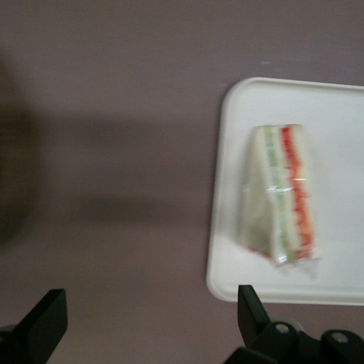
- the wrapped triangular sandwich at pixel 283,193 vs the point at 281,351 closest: The point at 281,351
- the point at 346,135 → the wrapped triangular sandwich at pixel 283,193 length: 107 mm
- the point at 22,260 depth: 365 mm
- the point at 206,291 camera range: 374 mm
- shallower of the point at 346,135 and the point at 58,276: The point at 346,135
